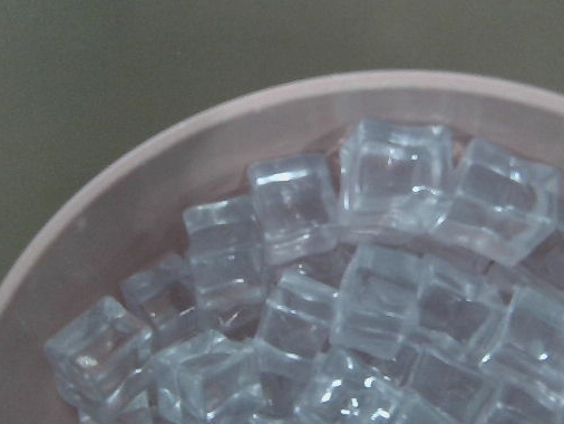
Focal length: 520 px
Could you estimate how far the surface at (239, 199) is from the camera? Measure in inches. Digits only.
6.1
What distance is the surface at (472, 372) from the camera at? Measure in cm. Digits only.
14.1
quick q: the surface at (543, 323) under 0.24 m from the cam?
Yes.
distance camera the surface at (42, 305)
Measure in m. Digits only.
0.183
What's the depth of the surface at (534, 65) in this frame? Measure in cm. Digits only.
18.8
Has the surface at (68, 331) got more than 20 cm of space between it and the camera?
No.
